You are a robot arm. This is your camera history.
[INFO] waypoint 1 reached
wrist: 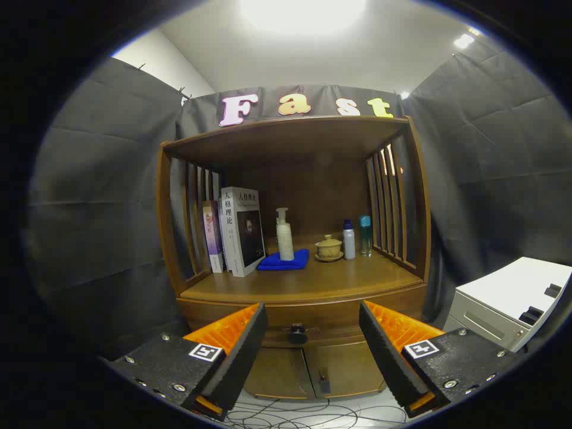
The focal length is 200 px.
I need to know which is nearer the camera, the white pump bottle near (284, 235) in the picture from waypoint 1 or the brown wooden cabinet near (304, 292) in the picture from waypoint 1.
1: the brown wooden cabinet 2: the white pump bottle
1
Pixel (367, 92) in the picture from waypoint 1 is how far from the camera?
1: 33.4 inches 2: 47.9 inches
2
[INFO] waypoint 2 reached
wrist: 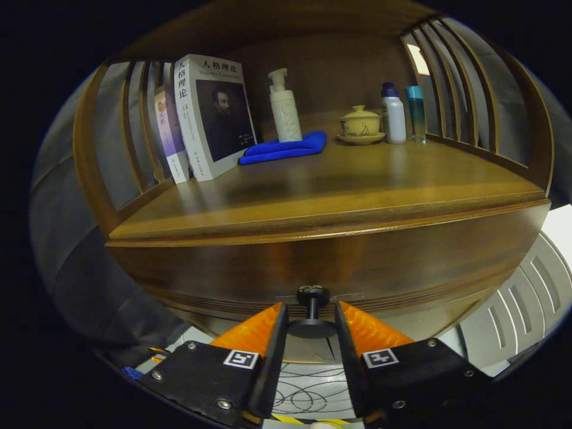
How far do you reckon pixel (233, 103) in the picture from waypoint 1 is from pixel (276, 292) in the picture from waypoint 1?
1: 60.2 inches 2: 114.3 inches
1
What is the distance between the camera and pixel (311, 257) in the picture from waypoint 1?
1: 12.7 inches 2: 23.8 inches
2
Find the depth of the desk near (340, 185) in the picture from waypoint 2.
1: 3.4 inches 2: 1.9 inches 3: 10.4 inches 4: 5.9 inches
4
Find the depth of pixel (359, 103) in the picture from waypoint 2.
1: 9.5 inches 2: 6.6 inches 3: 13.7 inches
3
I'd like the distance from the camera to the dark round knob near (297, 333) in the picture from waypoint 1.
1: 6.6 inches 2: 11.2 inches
2
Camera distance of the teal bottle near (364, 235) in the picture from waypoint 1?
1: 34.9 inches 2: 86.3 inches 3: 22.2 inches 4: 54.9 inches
3
